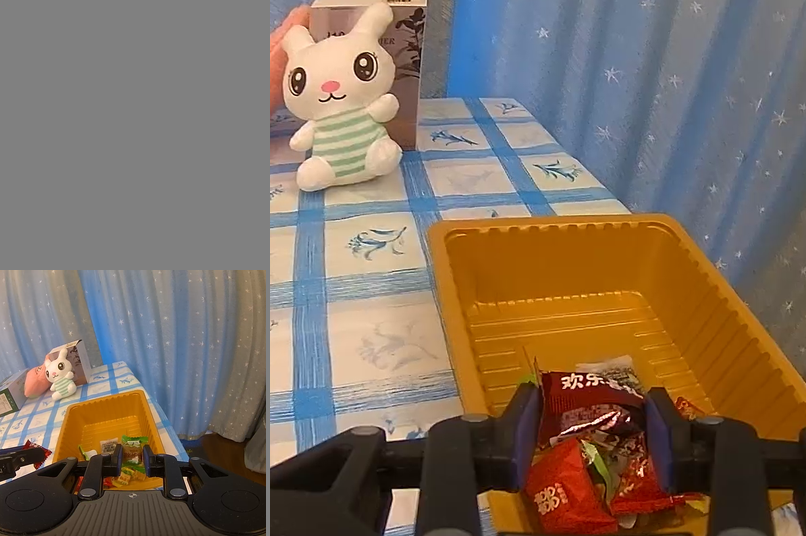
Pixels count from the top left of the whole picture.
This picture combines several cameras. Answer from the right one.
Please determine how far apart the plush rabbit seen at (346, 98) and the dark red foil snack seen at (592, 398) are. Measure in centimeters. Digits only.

43.7

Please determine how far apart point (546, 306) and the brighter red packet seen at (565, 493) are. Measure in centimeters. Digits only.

19.0

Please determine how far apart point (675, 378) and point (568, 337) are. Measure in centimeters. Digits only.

9.1

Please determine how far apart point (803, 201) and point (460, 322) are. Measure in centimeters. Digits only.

102.2

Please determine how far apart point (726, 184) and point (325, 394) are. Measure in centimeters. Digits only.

89.0

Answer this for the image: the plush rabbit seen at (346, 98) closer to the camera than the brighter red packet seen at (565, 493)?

No.

